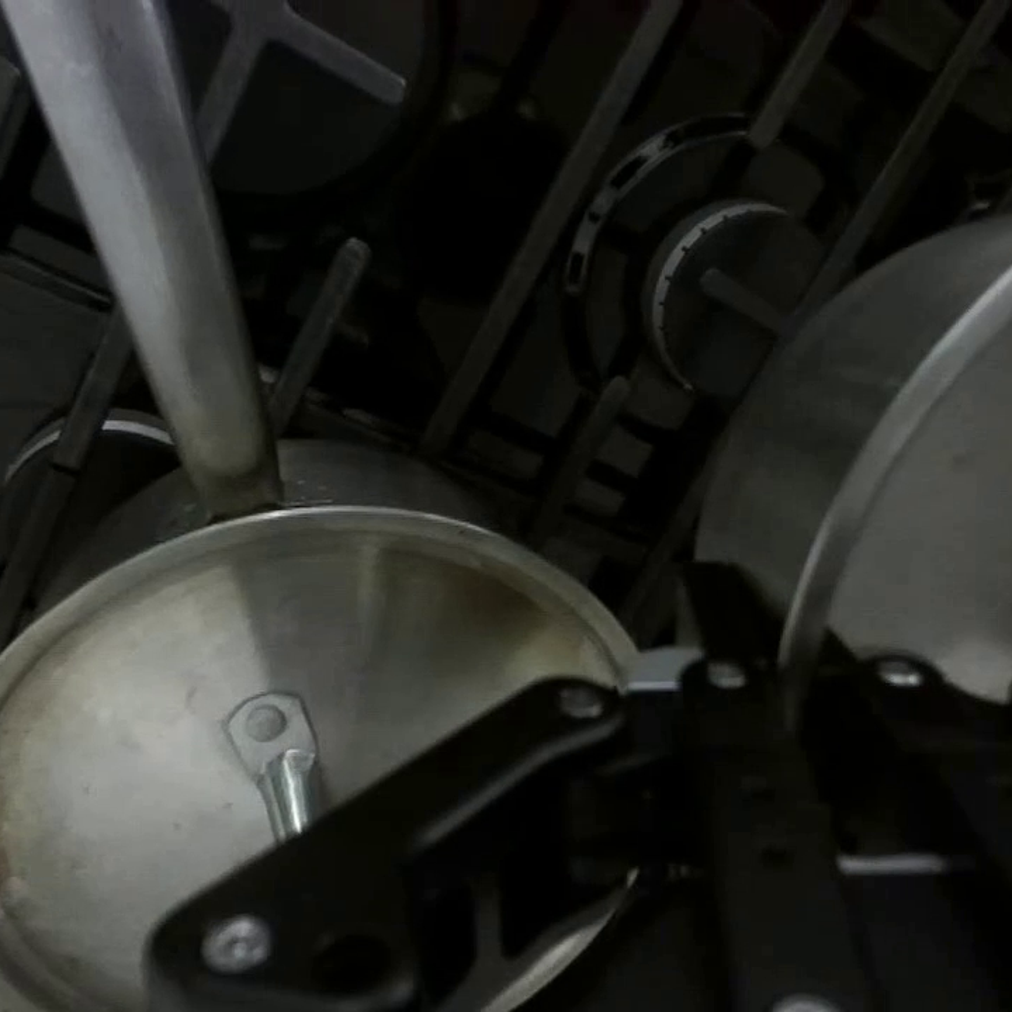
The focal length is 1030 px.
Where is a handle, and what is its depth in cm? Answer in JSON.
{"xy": [94, 44], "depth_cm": 18.5}
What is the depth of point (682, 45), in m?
0.380
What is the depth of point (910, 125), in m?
0.357
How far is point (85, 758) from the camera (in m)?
0.249
